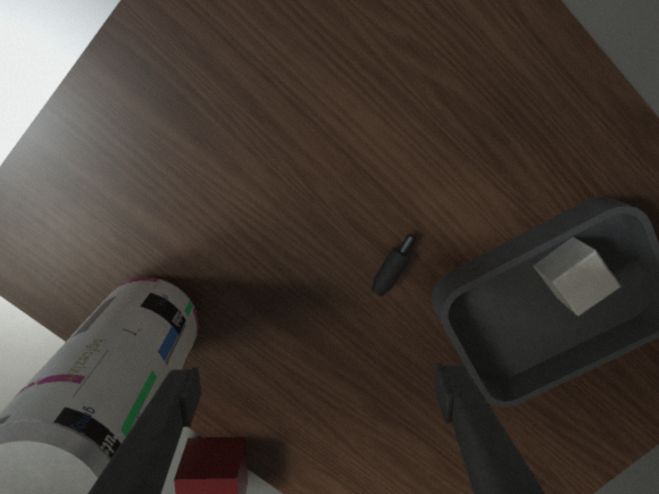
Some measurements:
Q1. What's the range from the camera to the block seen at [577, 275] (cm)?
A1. 26.2 cm

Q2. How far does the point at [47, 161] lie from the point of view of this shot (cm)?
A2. 26.3 cm

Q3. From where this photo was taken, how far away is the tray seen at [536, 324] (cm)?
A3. 29.9 cm

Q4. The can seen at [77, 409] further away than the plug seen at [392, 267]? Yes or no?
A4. No

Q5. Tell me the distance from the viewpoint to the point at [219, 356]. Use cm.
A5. 30.1 cm

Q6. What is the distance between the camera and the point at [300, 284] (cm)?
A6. 28.9 cm

